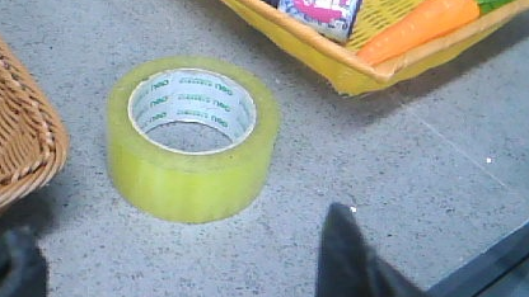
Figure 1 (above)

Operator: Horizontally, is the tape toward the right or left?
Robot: left
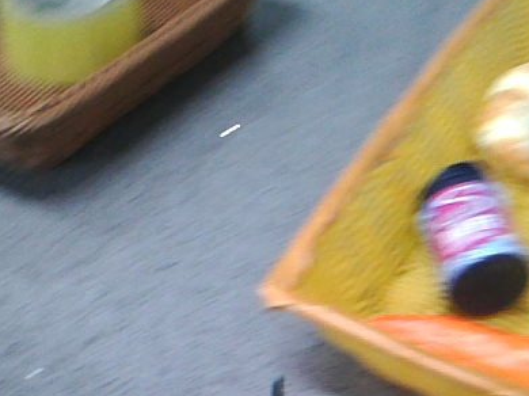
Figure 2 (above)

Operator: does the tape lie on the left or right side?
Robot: left
